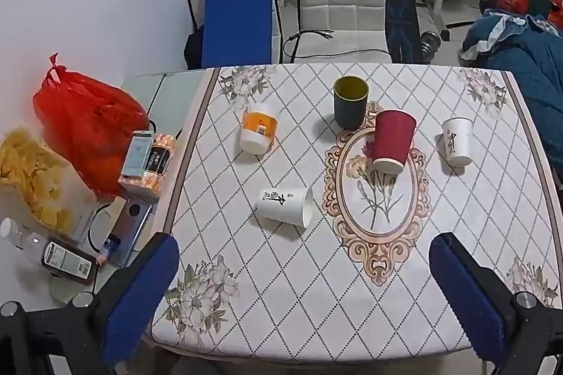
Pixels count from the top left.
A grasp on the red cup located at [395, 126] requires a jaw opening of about 72 mm.
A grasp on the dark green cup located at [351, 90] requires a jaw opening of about 64 mm.
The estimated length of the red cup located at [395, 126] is 124 mm.
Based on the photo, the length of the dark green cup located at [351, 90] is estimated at 114 mm.
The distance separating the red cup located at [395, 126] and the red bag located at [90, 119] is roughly 629 mm.
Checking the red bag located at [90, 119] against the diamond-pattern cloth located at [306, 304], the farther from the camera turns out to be the red bag.
